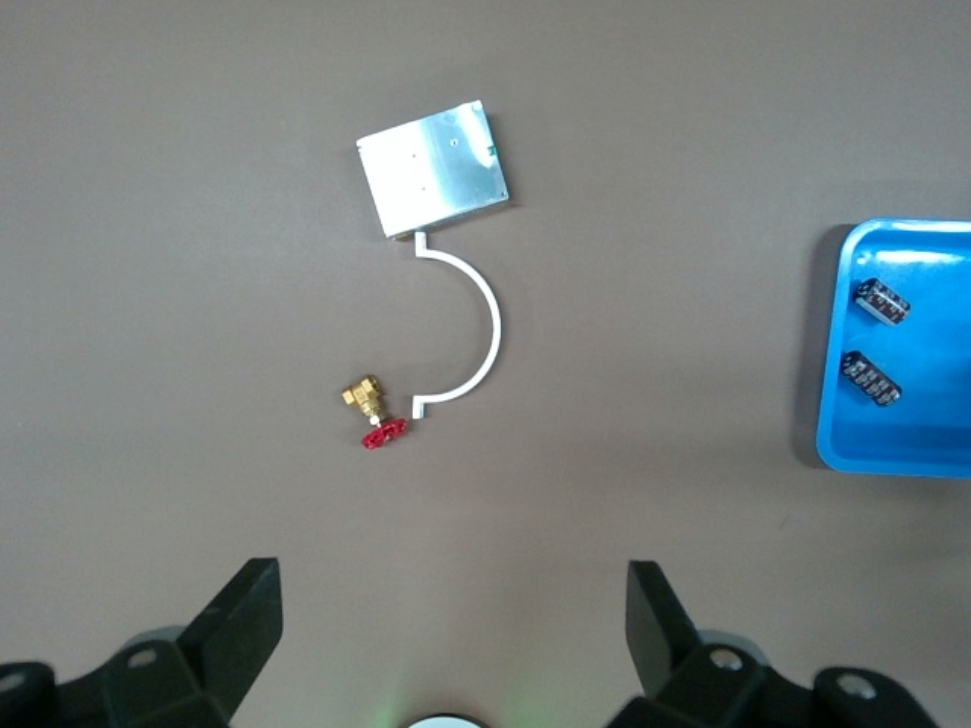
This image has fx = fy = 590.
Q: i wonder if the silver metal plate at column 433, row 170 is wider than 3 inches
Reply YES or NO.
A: YES
